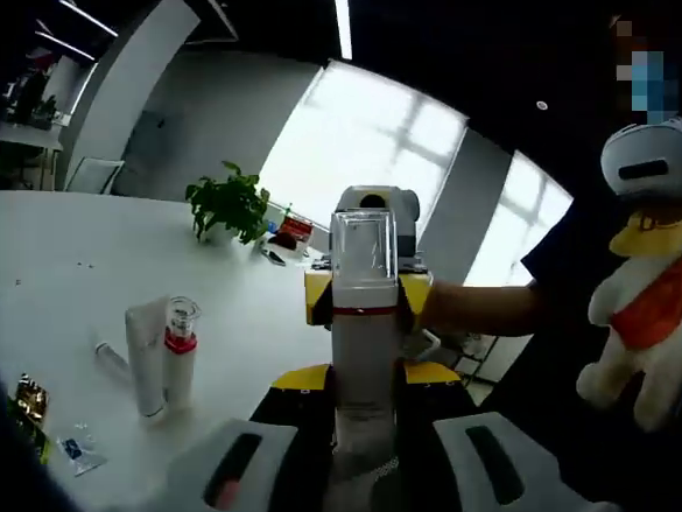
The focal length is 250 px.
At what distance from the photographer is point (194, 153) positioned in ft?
7.683

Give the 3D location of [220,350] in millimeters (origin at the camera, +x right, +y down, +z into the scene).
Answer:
(-235, 183, 414)

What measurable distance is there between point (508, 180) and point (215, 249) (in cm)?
288.2

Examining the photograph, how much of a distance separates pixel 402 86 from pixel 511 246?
2208 mm

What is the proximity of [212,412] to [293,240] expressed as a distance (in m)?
1.351

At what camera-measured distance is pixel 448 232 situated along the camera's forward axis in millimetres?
2363

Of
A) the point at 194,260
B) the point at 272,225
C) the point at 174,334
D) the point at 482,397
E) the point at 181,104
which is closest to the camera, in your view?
the point at 174,334

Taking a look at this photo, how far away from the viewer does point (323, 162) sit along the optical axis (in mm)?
2422

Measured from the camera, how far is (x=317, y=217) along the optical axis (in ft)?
8.210

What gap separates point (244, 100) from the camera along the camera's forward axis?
227.4 centimetres

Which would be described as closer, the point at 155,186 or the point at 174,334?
the point at 174,334

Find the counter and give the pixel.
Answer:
(62, 261)

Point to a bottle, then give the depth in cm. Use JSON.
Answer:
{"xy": [364, 320], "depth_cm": 9.7}

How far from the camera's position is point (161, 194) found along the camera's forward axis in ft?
7.869

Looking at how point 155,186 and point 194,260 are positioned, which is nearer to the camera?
point 194,260

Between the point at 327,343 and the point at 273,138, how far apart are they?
2.356m

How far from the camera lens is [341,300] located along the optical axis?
0.098 metres

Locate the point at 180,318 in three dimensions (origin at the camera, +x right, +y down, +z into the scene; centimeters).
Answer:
(-17.1, 6.7, 21.4)

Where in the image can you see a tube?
[146,356]

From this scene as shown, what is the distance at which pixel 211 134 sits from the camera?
2318mm
